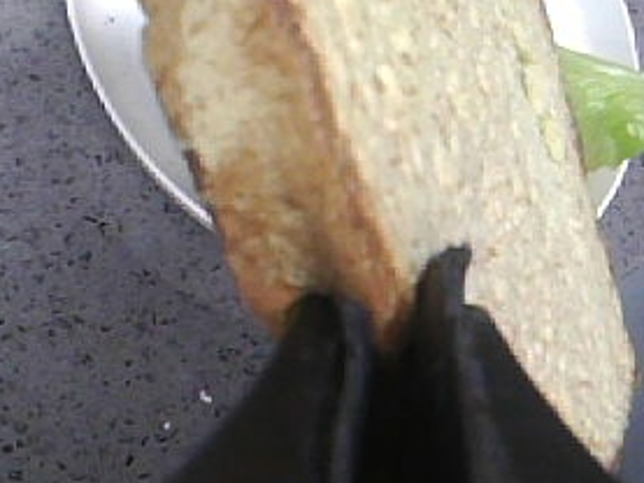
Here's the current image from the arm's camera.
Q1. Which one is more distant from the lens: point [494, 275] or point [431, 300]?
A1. Farther: point [494, 275]

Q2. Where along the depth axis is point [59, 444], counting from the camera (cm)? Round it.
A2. Around 28 centimeters.

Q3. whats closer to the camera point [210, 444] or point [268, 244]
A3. Point [210, 444] is the nearer one.

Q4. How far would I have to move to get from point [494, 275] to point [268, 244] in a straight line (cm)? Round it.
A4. Around 4 centimeters.

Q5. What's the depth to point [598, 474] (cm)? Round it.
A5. 9 centimeters or so.

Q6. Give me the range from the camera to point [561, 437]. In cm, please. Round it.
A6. Roughly 9 centimeters.

